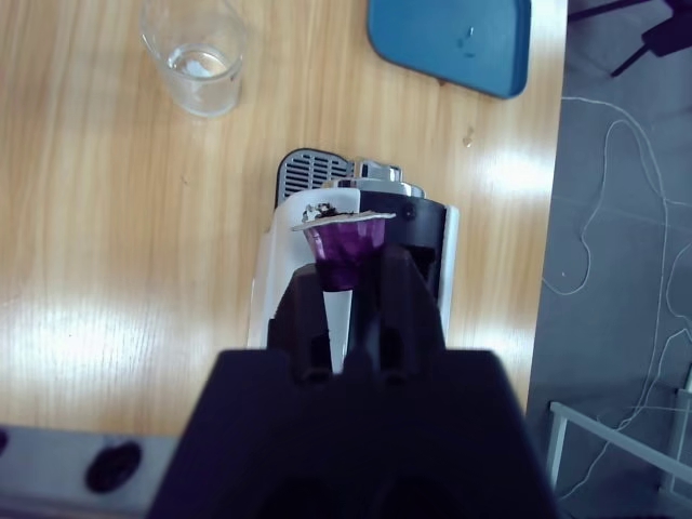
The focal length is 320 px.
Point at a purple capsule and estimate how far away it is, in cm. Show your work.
Pixel: (346, 245)
Endpoints: (342, 214), (355, 285)
Span in pixels = √((355 − 342)² + (285 − 214)²) = 72 px
True span ≈ 2.6 cm
Depth = focal length × true span / span in pixels = 320 × 2.6 / 72 = 11.6 cm
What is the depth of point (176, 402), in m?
0.322
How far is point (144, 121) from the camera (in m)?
0.293
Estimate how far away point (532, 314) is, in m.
0.492
